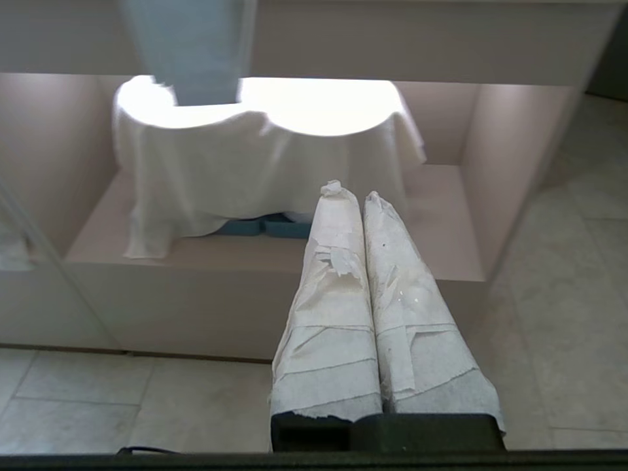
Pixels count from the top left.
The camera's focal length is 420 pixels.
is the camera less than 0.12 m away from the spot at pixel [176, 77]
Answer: no
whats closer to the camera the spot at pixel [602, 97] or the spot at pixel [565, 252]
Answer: spot at pixel [565, 252]
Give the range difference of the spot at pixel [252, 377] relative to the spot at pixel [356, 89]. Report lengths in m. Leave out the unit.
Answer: 0.345
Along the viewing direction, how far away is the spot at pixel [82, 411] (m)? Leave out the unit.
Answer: 1.054
